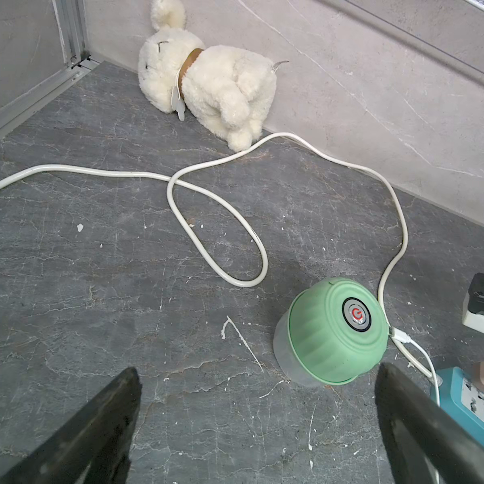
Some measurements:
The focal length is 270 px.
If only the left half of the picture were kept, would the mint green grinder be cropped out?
yes
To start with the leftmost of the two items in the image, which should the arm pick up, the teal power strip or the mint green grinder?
the mint green grinder
